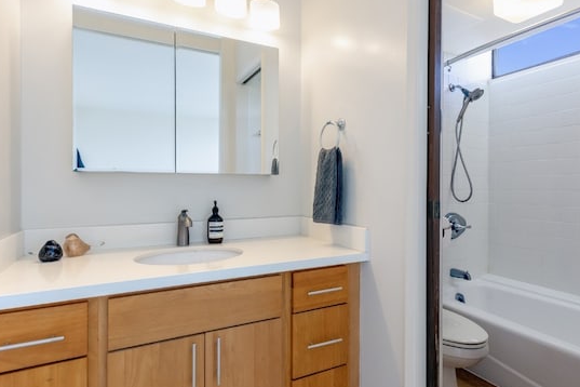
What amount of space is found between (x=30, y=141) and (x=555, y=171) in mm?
2165

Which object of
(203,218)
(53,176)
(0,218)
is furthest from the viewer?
(203,218)

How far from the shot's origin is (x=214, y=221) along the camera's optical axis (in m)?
1.70

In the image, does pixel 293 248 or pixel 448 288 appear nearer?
pixel 448 288

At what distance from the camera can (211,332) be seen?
1.20 m

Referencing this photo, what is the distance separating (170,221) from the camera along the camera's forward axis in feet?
5.45

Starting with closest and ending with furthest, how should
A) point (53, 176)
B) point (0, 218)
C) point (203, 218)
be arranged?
point (0, 218) < point (53, 176) < point (203, 218)

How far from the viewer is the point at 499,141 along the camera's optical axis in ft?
4.40

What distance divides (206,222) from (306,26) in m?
1.27

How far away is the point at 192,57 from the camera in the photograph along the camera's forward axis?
168 cm

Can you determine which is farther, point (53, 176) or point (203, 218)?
point (203, 218)

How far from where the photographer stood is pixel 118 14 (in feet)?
4.98

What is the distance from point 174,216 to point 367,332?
1.07m

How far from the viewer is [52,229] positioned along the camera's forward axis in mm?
1432

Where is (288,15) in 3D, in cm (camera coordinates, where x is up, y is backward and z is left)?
(107, -195, 1)

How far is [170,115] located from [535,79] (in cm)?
166

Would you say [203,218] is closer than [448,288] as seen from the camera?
No

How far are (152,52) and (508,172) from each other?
1697mm

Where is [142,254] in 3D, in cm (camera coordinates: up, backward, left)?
(-26, -145, 64)

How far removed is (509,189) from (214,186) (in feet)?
4.53

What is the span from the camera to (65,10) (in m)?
1.43

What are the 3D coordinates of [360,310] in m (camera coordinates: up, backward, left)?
(-0.54, -1.53, -0.32)

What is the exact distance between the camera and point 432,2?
1.27 metres
